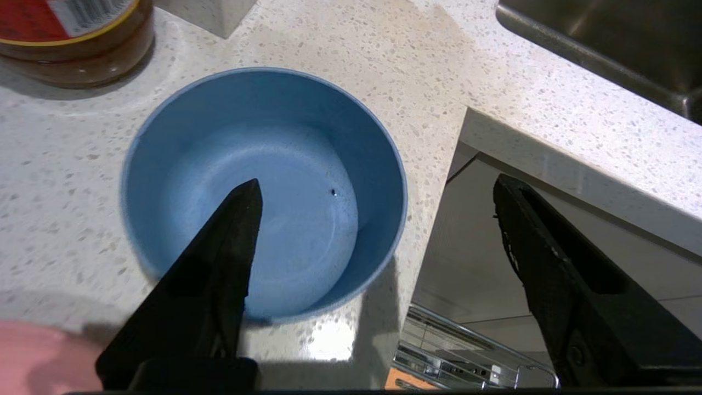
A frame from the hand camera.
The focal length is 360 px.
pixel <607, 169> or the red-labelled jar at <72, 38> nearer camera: red-labelled jar at <72, 38>
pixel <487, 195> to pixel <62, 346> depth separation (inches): 7.8
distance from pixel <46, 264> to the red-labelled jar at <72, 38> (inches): 4.3
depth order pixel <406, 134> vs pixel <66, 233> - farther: pixel <406, 134>
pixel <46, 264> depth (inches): 6.7
